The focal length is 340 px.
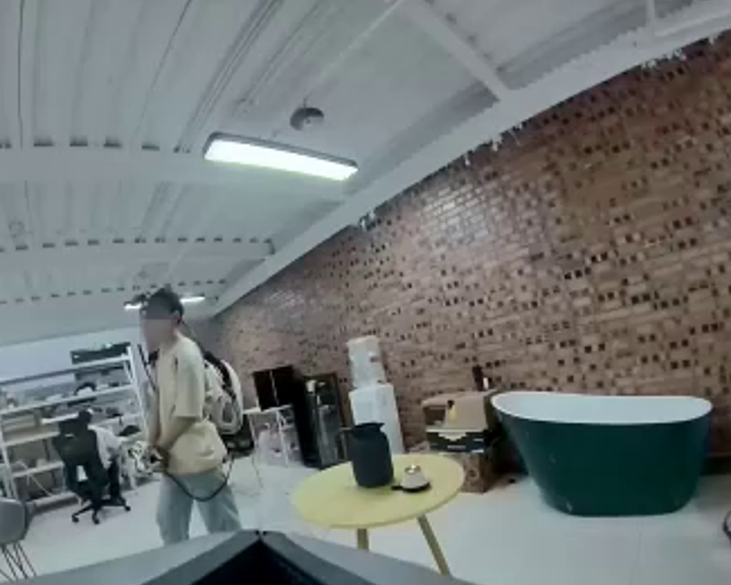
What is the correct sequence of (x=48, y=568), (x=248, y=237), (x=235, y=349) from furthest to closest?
(x=235, y=349)
(x=248, y=237)
(x=48, y=568)

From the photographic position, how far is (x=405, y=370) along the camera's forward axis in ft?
10.288

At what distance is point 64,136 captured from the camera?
162.3 centimetres

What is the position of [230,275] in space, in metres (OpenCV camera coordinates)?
(-2.127, -0.334, 5.242)

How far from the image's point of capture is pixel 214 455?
4.690 feet

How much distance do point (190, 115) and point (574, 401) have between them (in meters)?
3.089

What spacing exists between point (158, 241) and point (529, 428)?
3.864 m

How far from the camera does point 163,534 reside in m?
1.261

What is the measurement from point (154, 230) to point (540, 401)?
12.442 ft

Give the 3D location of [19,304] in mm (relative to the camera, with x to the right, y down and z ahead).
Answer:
(-4677, -133, 3209)

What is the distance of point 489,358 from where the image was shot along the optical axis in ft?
8.661

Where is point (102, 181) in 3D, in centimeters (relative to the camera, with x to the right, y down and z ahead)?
(-196.5, -100.5, 219.2)

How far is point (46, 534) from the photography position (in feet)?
5.860

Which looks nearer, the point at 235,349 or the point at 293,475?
the point at 293,475

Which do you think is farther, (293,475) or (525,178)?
(293,475)

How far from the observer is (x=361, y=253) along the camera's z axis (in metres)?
3.488

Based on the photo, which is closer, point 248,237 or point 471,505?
point 471,505

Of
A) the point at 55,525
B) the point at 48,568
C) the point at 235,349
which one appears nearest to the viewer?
the point at 48,568

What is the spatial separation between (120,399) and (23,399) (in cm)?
141.9

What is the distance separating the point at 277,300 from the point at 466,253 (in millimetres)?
2572

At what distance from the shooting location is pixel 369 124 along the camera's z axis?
2.845 meters

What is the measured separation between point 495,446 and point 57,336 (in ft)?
18.297

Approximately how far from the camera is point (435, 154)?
290.2cm
